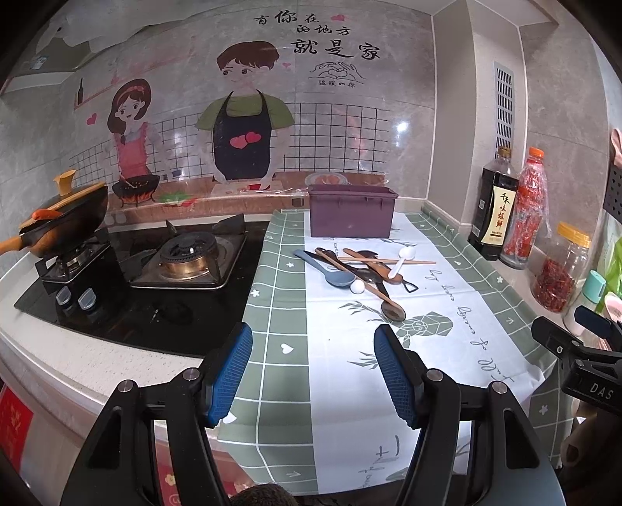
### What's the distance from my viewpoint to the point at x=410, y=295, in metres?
Roughly 0.352 metres.

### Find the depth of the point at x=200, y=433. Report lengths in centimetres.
Around 5.0 centimetres.

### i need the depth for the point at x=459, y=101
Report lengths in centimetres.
41.4 centimetres, roughly.

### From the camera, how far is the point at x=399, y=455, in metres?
About 0.154 metres.

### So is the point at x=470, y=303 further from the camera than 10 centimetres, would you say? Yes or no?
yes

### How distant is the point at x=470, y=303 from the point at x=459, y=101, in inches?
It's about 19.5 inches.

